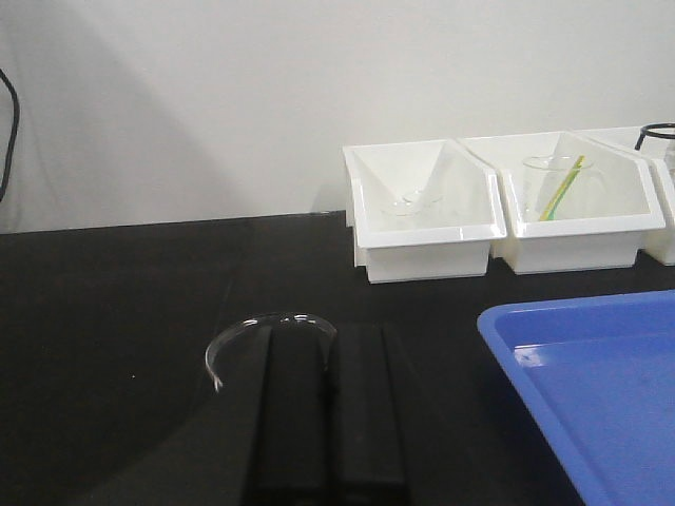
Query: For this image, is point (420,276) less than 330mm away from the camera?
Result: No
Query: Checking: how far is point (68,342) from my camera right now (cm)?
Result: About 50.6cm from the camera.
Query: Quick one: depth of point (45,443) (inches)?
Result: It's about 14.9in away.
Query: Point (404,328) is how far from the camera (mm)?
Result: Estimated at 482mm.
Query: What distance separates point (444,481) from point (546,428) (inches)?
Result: Around 11.0in.
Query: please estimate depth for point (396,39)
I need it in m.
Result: Looks like 0.727m.
